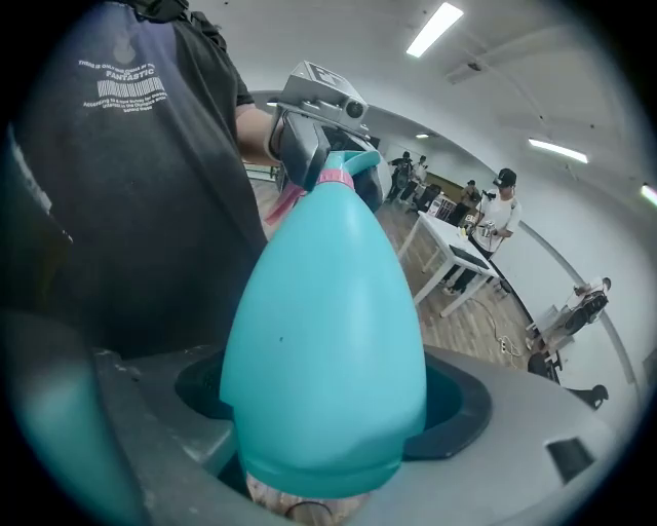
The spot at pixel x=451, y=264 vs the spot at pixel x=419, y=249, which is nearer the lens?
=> Looks like the spot at pixel x=451, y=264.
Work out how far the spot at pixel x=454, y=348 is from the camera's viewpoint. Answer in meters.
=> The spot at pixel x=454, y=348 sits about 1.31 m away.
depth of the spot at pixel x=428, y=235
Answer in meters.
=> About 3.50 m from the camera.
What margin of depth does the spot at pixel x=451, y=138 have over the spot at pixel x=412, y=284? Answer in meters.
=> Depth difference is 0.54 m.
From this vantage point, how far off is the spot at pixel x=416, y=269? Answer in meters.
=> Estimated at 2.27 m.
